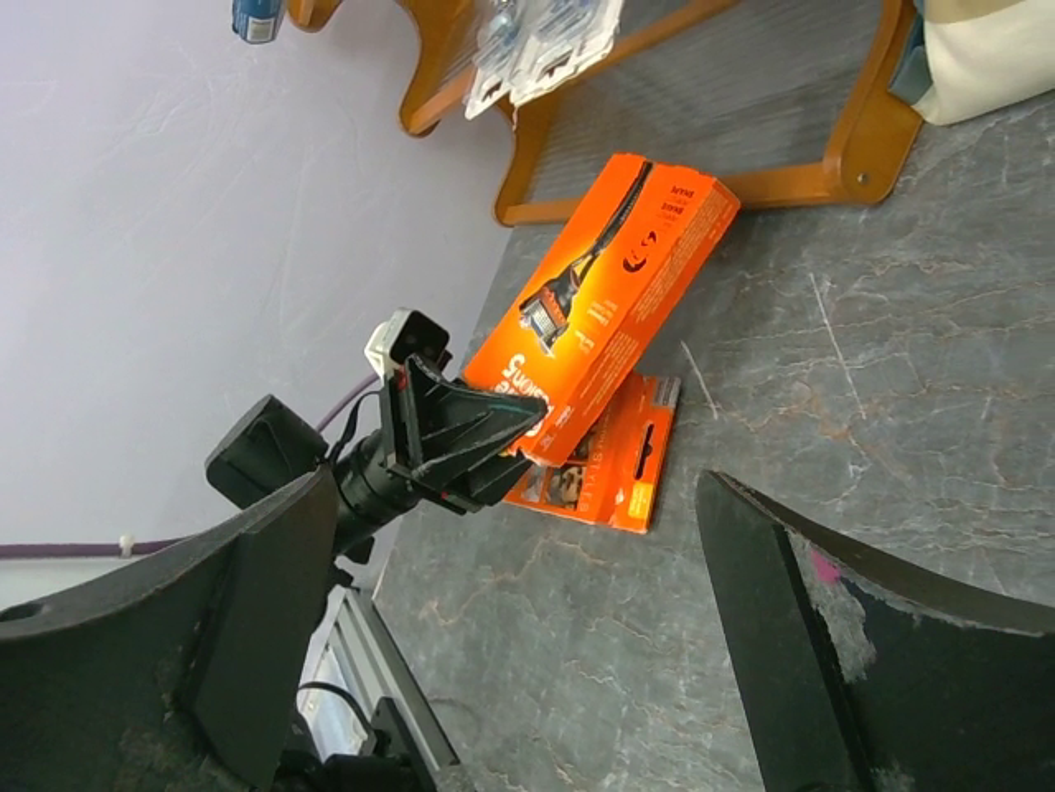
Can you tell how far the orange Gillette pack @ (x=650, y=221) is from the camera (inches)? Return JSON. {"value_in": 13.9}
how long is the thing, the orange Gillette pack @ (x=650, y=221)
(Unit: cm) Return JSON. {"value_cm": 15.1}
